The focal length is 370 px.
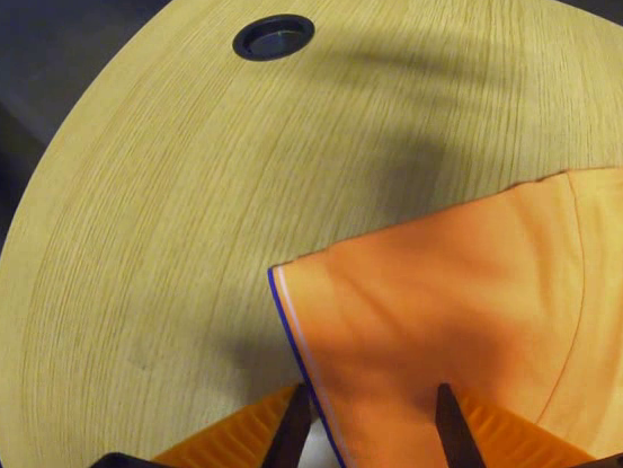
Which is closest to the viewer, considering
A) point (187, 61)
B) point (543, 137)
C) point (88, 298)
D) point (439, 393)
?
point (439, 393)

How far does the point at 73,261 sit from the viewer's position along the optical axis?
0.622 feet

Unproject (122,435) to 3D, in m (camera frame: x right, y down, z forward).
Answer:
(-0.115, 0.127, 0.155)

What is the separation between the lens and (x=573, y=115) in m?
0.151

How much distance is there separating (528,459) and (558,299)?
0.088m

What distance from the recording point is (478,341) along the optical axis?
0.441 feet

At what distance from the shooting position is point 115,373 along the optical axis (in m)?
0.165

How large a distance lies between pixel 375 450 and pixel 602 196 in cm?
17.6

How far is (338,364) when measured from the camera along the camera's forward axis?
0.144m

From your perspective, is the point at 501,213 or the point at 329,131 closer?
the point at 501,213

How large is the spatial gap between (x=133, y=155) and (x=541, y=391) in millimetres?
262

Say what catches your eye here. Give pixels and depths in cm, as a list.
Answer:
- wooden table (157, 200): 18.6 cm
- orange polo shirt (550, 302): 13.1 cm

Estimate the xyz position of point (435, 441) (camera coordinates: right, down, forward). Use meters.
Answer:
(0.050, 0.102, 0.125)

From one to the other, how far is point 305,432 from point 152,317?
0.321ft

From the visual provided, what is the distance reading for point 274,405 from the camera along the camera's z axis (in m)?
0.123

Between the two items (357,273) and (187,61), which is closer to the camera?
(357,273)

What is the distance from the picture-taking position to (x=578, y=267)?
0.432 feet

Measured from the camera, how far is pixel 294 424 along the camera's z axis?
0.116 metres
